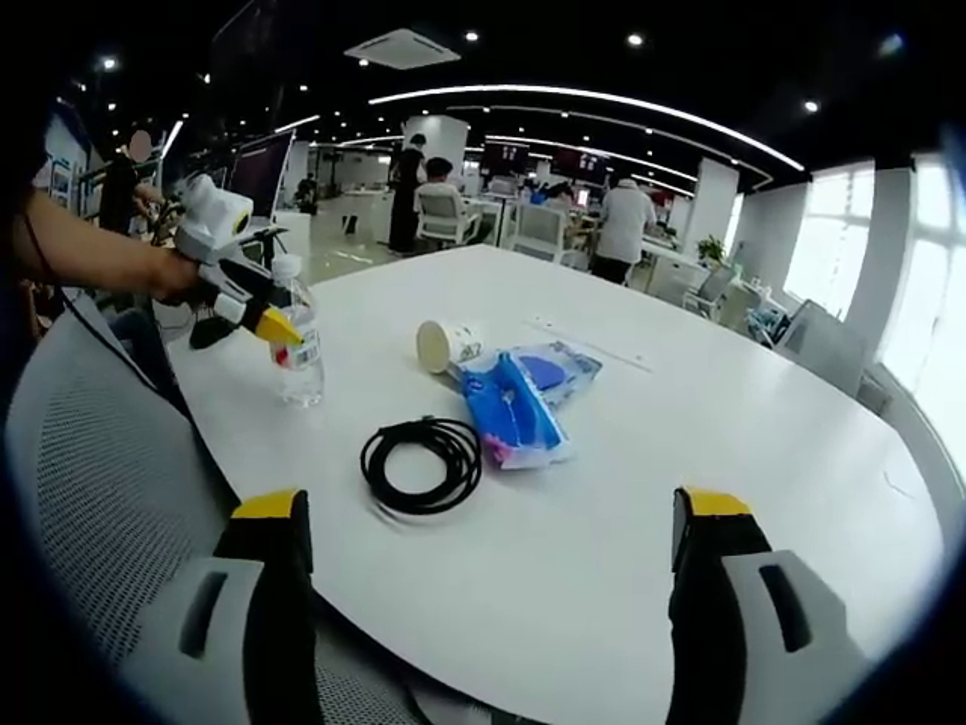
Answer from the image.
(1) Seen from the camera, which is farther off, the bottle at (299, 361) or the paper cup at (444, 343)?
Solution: The paper cup is more distant.
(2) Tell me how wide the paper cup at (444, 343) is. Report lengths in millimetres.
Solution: About 56 mm across.
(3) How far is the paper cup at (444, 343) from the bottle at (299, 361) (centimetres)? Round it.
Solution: About 19 cm apart.
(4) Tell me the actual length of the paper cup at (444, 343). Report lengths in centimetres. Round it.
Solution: Probably 9 cm.
